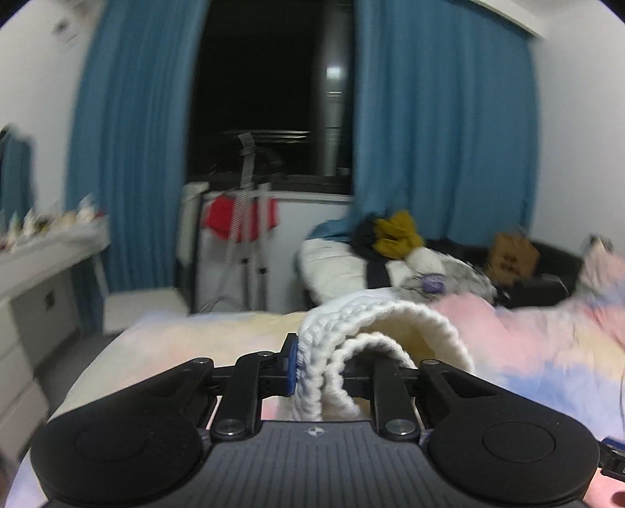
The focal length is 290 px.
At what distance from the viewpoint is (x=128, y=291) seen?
1.687m

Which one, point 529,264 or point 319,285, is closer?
point 319,285

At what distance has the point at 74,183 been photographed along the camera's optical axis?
1.419m

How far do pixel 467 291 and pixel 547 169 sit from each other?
1.410 meters

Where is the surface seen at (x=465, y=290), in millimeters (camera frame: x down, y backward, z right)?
(80, -1220, 693)

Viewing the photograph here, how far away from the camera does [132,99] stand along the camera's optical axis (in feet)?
4.436

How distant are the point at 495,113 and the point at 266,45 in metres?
1.616

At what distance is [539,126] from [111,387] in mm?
2747

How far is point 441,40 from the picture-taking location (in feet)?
4.418

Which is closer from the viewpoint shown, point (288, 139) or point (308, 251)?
point (308, 251)

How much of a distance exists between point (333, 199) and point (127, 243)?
1.346 m

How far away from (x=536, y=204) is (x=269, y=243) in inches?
80.20

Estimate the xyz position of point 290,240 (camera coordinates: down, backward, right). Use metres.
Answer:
(-0.191, -1.739, -0.144)

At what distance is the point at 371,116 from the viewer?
1438 millimetres

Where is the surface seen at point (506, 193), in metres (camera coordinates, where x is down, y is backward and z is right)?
(-0.566, -1.721, 1.374)

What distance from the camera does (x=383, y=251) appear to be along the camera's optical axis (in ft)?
4.407

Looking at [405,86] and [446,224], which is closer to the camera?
[405,86]

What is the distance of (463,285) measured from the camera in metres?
1.238

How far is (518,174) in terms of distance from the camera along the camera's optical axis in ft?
5.513

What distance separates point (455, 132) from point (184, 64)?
175.8cm

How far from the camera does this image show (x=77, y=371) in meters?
1.296
